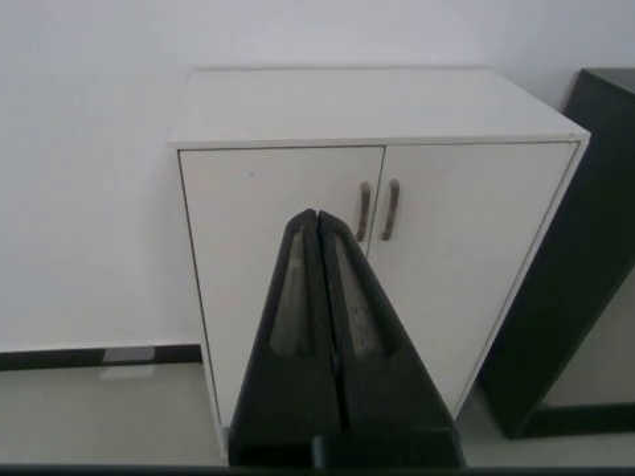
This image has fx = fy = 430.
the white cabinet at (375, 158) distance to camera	51 cm
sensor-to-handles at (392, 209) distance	55 cm
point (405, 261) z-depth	63 cm
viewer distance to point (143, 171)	73 cm
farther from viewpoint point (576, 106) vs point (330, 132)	point (576, 106)
